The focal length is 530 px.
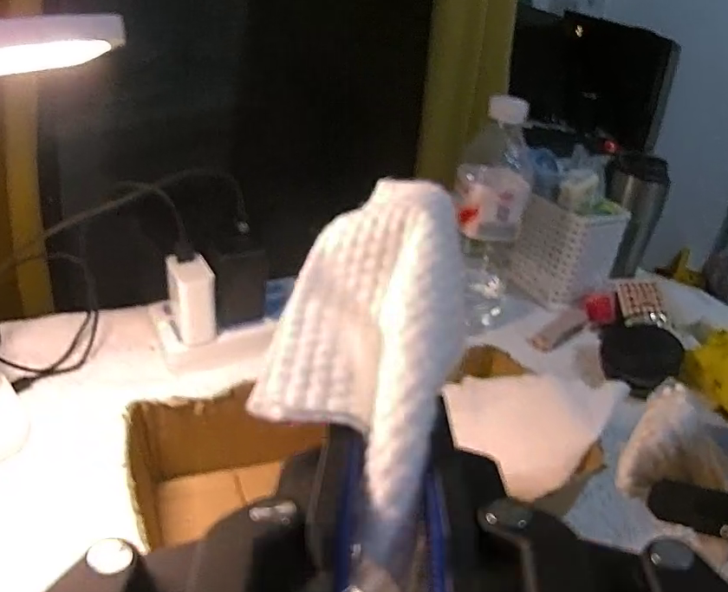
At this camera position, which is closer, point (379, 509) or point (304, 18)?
point (379, 509)

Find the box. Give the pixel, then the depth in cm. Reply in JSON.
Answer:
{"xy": [217, 465], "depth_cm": 32.0}

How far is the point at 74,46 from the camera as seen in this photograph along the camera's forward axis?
18.4 centimetres

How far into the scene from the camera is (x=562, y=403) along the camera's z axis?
0.325 metres

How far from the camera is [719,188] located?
181.1 centimetres

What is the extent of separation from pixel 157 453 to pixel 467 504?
0.261m

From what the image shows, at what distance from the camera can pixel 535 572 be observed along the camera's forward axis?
0.066m

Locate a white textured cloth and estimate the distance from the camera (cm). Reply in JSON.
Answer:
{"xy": [382, 309], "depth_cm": 12.8}

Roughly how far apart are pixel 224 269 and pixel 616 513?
0.348 meters

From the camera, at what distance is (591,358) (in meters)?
0.497

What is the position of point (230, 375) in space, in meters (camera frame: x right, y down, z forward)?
(-0.106, 0.064, 0.412)

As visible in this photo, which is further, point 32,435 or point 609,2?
point 609,2

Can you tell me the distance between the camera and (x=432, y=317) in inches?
4.78

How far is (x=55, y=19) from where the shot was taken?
16.2 centimetres

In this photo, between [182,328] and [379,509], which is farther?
[182,328]

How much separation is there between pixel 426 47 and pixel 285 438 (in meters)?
0.955

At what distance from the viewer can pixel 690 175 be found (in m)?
1.857

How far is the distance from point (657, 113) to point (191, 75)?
1612mm

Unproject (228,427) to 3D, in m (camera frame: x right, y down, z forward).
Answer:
(-0.083, 0.081, 0.311)
